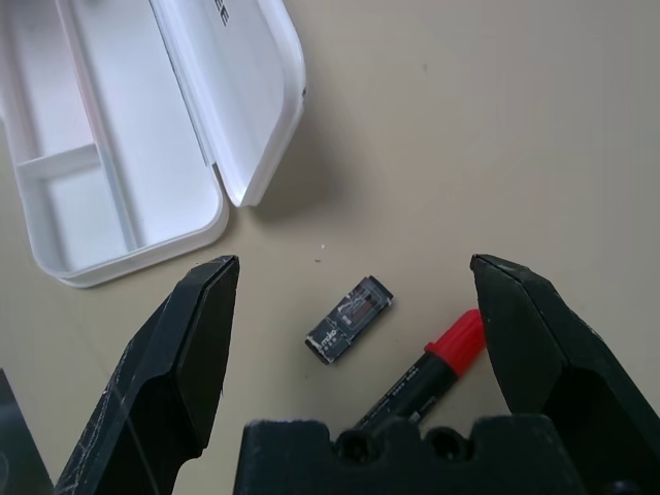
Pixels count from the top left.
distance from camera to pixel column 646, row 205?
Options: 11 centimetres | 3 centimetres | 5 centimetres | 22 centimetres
22 centimetres

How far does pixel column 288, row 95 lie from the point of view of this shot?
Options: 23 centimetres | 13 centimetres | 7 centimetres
13 centimetres

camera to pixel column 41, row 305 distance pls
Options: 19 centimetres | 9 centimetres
19 centimetres

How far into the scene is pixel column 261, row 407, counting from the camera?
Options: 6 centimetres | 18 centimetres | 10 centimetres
18 centimetres

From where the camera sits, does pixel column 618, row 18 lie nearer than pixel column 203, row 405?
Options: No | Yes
No

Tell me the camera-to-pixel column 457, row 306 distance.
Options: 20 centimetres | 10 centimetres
20 centimetres

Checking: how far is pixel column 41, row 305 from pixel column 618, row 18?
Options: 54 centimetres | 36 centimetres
36 centimetres

